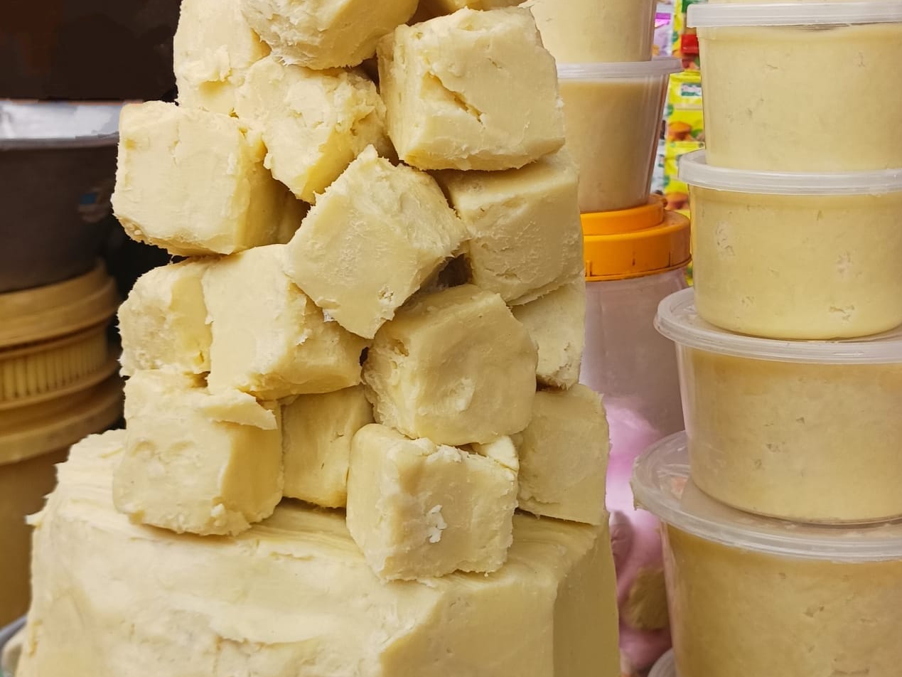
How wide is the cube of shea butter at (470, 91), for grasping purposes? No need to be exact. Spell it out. seven centimetres
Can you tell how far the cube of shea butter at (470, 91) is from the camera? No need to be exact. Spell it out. sixty-four centimetres
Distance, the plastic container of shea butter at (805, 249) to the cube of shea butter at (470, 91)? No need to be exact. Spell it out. twenty-two centimetres
